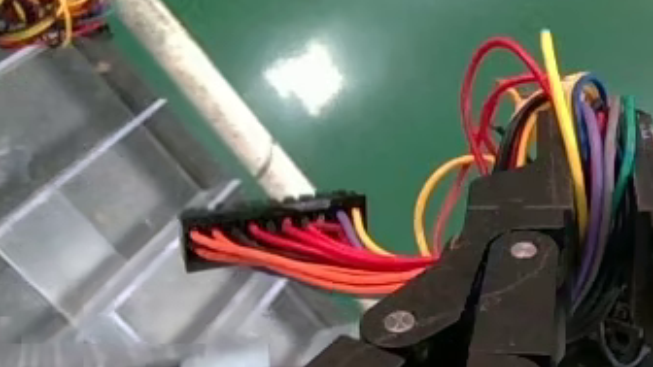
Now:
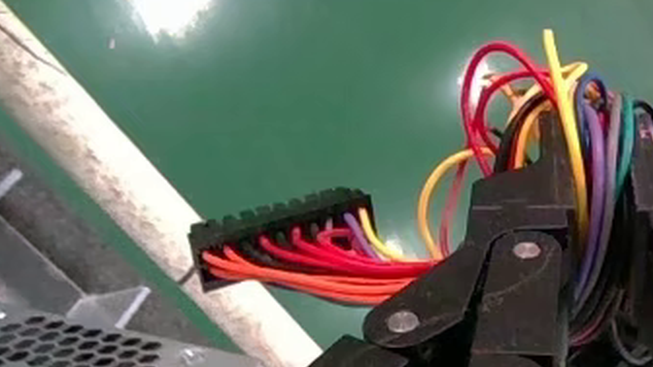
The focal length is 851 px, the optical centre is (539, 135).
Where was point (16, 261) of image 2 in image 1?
[158, 159]
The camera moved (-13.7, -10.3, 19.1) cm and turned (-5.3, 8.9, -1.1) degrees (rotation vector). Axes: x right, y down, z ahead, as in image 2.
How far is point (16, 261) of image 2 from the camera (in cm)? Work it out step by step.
Match in image 1: (158, 159)
Lens distortion: small
Corrected for the turn = (158, 159) rotated by (5.3, -8.9, 1.1) degrees = (-15, 69)
Disparity in y = 69 - 261 = -192 px
Pixels from centre = 69 - 135 = -66 px
Depth = (focal length * move down - pixels from centre * move ahead) / disparity = (851 * (-10.3) - (-66) * 19.1) / (-192) = (-8765.3 - (-1260.6)) / (-192) = -7504.7 / (-192) = 39.1 cm
